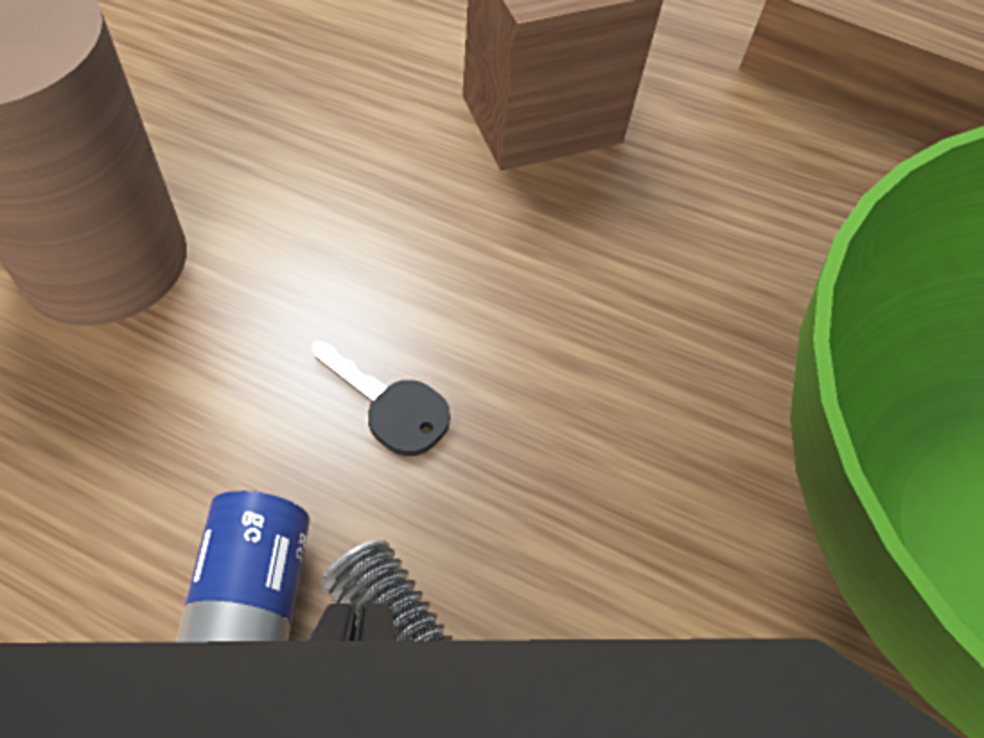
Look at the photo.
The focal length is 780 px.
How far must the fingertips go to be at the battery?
My estimate: 3.6 cm.

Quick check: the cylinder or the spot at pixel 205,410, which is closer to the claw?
My pick is the spot at pixel 205,410.

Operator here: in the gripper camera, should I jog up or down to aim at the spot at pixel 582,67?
Should be up.

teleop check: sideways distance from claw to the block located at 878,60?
Probably 17.7 cm right.

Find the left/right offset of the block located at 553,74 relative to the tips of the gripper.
5.8 cm right to line up with the block located at 553,74.

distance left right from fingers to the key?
0.6 cm right, more or less.

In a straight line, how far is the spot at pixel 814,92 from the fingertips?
About 27.4 cm.

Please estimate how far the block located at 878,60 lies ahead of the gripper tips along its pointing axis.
Approximately 12.9 cm.

